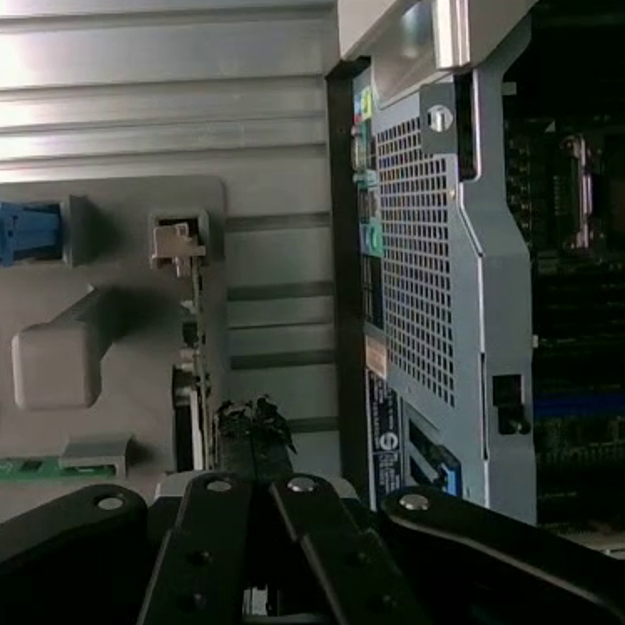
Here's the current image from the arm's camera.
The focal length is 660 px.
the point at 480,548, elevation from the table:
28 cm.
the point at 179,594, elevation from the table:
29 cm.
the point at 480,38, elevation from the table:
15 cm.
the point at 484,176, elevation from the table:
14 cm.
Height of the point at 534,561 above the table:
28 cm.
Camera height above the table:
37 cm.
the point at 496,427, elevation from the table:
16 cm.
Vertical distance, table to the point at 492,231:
15 cm.
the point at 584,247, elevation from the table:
0 cm.
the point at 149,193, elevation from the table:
0 cm.
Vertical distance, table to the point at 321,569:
29 cm.
